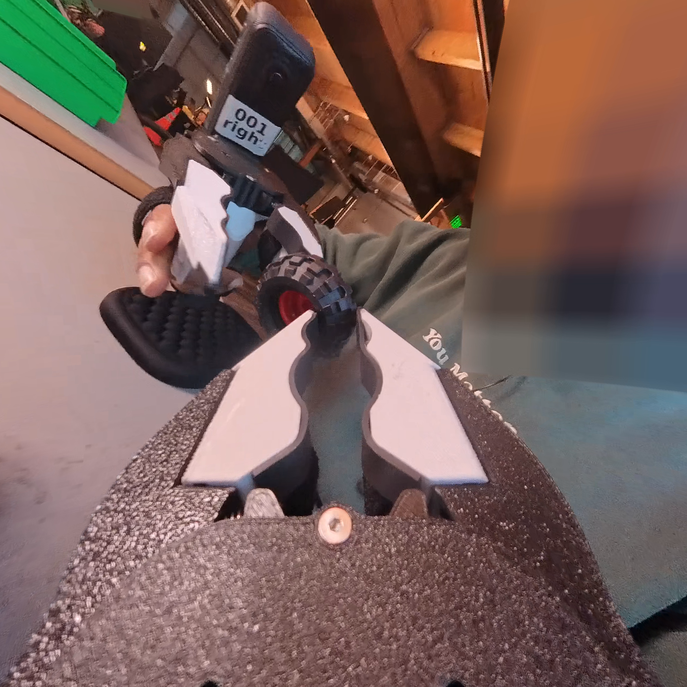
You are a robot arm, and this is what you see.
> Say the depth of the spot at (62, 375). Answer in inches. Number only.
7.4
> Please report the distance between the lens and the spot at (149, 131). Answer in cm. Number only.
288.5
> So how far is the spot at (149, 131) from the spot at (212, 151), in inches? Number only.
150.8
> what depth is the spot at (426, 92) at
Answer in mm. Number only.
3778
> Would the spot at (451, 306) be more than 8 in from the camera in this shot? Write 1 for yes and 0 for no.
1
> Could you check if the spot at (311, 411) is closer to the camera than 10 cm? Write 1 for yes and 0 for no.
0
